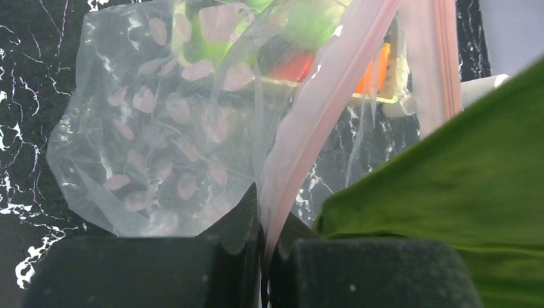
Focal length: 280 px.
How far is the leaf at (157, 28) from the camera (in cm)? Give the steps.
Physical span: about 3.4 cm
Endpoints: (155, 18), (162, 45)
Apparent span = sqrt((162 - 155)^2 + (45 - 18)^2) = 28 px
Distance = focal length * physical span / apparent span = 280 * 3.4 / 28 = 34.0 cm
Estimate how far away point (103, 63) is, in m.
0.307
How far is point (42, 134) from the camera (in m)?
0.286
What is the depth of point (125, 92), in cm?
31.2
